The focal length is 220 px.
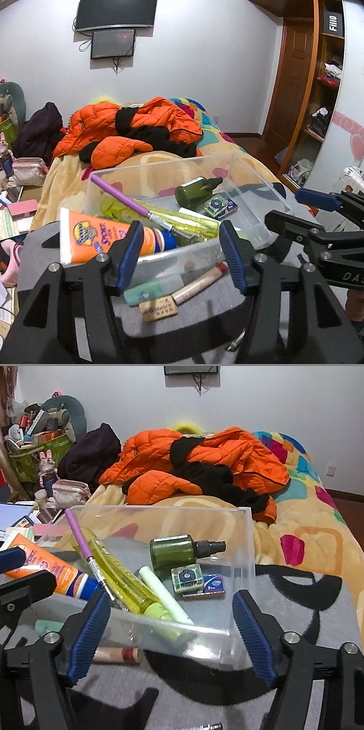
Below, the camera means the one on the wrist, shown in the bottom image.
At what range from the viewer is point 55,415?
1372 mm

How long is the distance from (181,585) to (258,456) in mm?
705

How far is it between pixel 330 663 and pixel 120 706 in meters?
0.18

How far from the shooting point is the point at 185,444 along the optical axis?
2.245 feet

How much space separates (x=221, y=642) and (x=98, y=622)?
97 mm

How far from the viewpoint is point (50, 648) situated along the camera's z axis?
0.07 metres

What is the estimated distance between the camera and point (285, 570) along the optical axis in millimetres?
259

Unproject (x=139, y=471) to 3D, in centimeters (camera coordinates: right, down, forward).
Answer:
(-15.3, -27.6, 75.5)

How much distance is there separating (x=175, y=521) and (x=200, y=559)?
0.206 feet

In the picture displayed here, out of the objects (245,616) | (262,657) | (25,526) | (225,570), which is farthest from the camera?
(25,526)

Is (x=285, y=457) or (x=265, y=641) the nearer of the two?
(x=265, y=641)

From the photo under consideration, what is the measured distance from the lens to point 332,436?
135.0 centimetres

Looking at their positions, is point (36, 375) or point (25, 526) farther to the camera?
point (36, 375)

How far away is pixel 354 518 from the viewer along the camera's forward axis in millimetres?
1444

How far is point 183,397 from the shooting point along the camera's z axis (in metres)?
1.40

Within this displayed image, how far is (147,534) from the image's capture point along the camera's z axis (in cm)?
29.8

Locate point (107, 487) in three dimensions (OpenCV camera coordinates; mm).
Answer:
(-294, -238, 811)

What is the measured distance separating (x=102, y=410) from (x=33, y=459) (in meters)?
0.73

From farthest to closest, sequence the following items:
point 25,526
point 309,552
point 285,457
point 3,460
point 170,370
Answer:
point 3,460, point 170,370, point 285,457, point 25,526, point 309,552

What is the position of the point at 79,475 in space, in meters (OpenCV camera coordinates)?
(-0.479, -0.336, 0.909)

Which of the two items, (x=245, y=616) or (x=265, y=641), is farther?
(x=245, y=616)

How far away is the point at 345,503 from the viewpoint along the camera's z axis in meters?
1.61

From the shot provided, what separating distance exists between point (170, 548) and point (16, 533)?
195 mm
